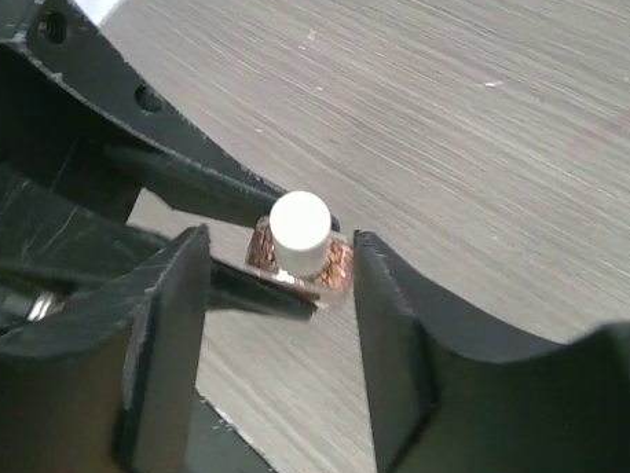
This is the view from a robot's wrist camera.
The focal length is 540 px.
How far am I from the white cap, measured at the fingertips? Reply in plain English.
It measures 15 millimetres.
What's the sideways correction so the jaws line up with the glitter polish bottle? Reply in plain English.
4 millimetres to the right, more or less.
Estimate the distance from the camera to the glitter polish bottle. Reply in plain English.
I'd say 138 millimetres.
